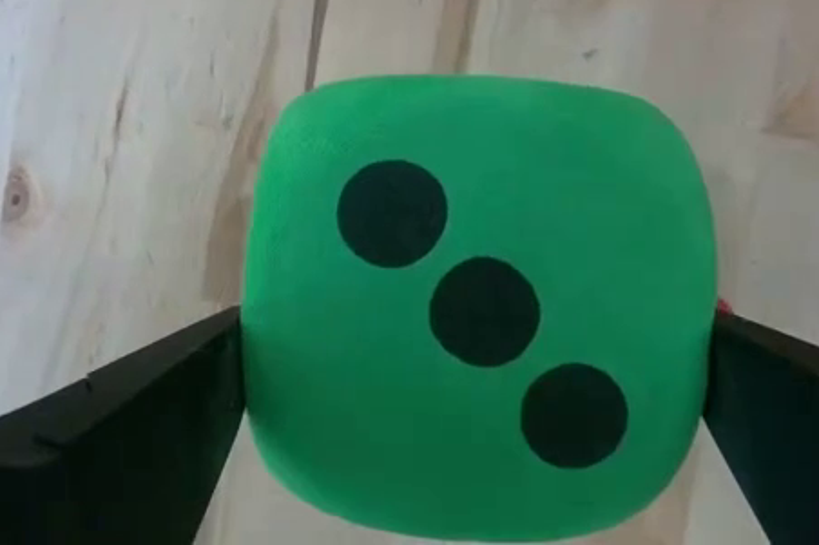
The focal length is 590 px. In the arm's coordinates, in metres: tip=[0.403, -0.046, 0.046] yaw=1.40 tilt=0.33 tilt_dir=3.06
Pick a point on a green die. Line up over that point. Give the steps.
Green die: pixel (477, 310)
Where the gripper would land: (472, 326)
Offset right in the image ≈ 0.000 m
Offset up in the image ≈ 0.006 m
Image right, in the arm's axes = (cos(yaw), sin(yaw)) = (cos(1.40), sin(1.40)) = (0.170, 0.985)
Image up, in the arm's axes = (-sin(yaw), cos(yaw)) = (-0.985, 0.170)
Move = offset right * image right + offset up * image up = 0.000 * (0.170, 0.985) + 0.006 * (-0.985, 0.170) = (-0.006, 0.001) m
Target = tip + move = (0.403, -0.046) + (-0.006, 0.001) = (0.397, -0.045) m
Length of the move = sqrt((-0.006)^2 + 0.001^2) = 0.006 m
Already lined up (within 0.02 m)? 0.006 < 0.02, so yes
